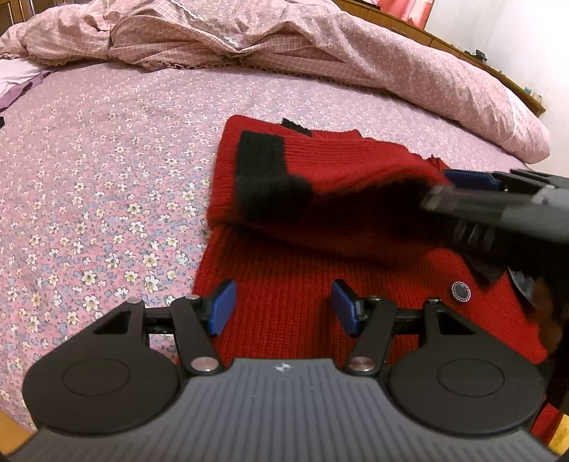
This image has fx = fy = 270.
A string stretched from the floral pink bedsheet near (89, 178) to the small red knitted cardigan near (285, 284) would measure 0.21 meters.
The real-world distance between the rumpled pink duvet near (285, 42) and the surface at (451, 116) is approximately 0.46 meters.
Between the small red knitted cardigan near (285, 284) and the floral pink bedsheet near (89, 178), the one that lies farther from the camera is the floral pink bedsheet.
Of the round button near (461, 291) and the surface at (234, 93), the one nearer the lens is the round button near (461, 291).
Seen from the camera, the rumpled pink duvet near (285, 42) lies at a depth of 0.44 meters.
From the lens, the surface at (101, 117) is about 0.28 meters away.
